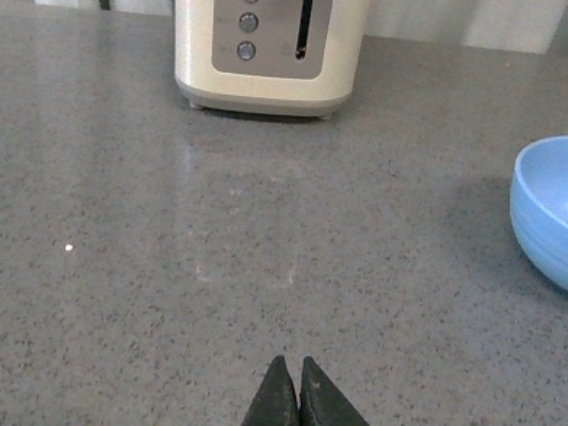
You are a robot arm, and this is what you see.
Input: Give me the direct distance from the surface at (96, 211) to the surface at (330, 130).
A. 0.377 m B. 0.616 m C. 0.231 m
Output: C
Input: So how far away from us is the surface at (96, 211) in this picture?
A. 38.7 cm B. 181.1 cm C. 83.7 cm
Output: A
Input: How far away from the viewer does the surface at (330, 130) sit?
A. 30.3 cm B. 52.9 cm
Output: B
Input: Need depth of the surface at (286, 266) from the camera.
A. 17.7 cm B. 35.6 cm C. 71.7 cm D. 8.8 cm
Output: B
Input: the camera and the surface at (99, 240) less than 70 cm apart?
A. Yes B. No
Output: A
